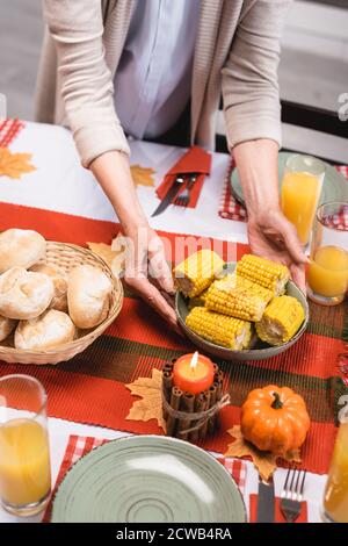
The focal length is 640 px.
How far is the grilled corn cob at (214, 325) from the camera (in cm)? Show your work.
Edges: (185, 317), (251, 340)
Actual size ~ 13.5 cm
Apparent size = sqrt((251 - 185)**2 + (340 - 317)**2) = 70 px
Distance from the camera = focal length * actual size / apparent size = 640 * 13.5 / 70 = 123.4 cm
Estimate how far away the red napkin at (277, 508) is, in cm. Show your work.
Edges: (248, 508), (307, 508)
Actual size ~ 9.3 cm
Apparent size = 307 - 248 = 59 px
Distance from the camera = focal length * actual size / apparent size = 640 * 9.3 / 59 = 100.9 cm
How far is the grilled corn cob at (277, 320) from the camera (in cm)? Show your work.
Edges: (295, 297), (266, 343)
Actual size ~ 10.7 cm
Apparent size = sqrt((295 - 266)**2 + (343 - 297)**2) = 54 px
Distance from the camera = focal length * actual size / apparent size = 640 * 10.7 / 54 = 126.8 cm
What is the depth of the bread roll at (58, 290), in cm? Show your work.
Edges: (41, 263), (65, 311)
Actual size ~ 10.6 cm
Apparent size = sqrt((65 - 41)**2 + (311 - 263)**2) = 54 px
Distance from the camera = focal length * actual size / apparent size = 640 * 10.6 / 54 = 125.6 cm
